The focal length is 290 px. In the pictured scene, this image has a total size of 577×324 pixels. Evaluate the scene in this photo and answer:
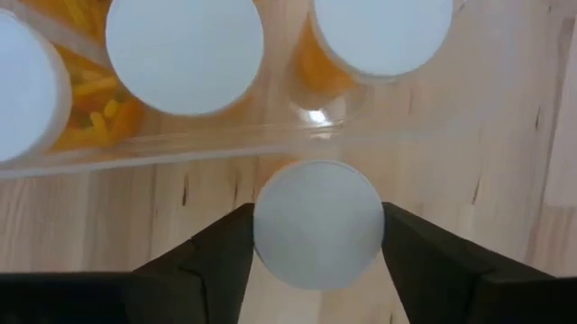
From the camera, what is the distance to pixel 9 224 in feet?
0.488

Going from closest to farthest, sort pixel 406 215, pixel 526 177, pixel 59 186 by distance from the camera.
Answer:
1. pixel 406 215
2. pixel 59 186
3. pixel 526 177

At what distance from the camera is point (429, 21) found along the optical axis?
0.304 ft

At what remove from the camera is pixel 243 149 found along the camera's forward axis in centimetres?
15.8

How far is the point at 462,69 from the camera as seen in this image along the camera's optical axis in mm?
168

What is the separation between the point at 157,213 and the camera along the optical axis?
0.156 metres

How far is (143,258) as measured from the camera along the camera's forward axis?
15.7 cm

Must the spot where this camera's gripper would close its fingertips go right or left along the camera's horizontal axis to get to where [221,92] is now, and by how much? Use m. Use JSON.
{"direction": "left", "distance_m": 0.031}

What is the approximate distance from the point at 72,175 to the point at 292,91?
12.3 cm

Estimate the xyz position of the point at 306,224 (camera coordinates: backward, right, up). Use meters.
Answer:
(-0.099, 0.006, -0.021)

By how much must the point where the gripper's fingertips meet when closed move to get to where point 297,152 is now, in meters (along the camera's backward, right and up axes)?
(-0.053, -0.006, 0.024)

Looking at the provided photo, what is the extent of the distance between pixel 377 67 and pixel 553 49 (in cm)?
15.8

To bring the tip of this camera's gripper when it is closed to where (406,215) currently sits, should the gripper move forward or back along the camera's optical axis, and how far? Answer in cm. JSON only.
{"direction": "back", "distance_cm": 1.8}

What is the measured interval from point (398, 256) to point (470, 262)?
0.090ft

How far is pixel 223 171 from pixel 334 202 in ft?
0.258

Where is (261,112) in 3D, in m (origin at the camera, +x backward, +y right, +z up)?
(-0.158, -0.015, 0.027)

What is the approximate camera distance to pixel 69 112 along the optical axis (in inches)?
3.74

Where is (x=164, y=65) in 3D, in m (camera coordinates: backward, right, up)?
(-0.085, -0.036, 0.029)

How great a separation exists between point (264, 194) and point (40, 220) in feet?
0.438

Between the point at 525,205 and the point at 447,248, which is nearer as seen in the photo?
the point at 447,248

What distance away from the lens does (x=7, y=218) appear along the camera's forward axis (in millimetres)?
148

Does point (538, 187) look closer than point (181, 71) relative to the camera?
No

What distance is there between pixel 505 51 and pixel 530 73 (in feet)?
0.069

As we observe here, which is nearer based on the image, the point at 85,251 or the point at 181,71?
the point at 181,71

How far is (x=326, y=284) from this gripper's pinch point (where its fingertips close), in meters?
0.025

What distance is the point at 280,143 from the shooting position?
0.526ft

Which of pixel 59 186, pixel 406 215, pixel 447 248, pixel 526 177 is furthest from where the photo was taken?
pixel 526 177
